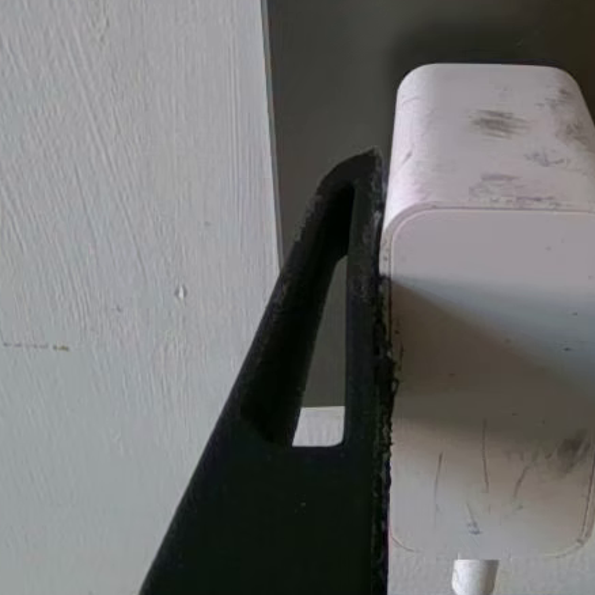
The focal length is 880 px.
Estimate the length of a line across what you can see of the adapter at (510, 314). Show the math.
Real size ≈ 7.0 cm
Opposite edges: (510, 65), (510, 557)
Size in the image = 557 - 65 = 492 px
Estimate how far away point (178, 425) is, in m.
0.190
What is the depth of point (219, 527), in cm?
7.3
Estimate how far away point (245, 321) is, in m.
0.176
